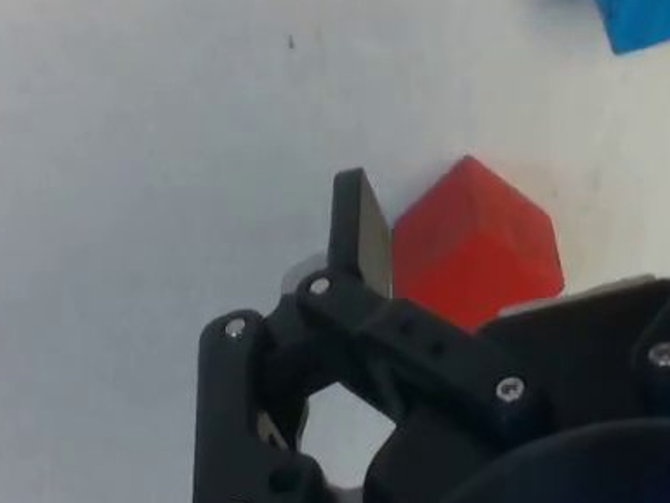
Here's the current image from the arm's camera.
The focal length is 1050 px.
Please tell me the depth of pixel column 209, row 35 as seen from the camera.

approx. 0.40 m

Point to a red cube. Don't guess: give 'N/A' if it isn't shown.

column 471, row 254

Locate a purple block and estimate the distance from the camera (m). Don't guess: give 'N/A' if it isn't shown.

N/A

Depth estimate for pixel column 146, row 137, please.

approx. 0.43 m

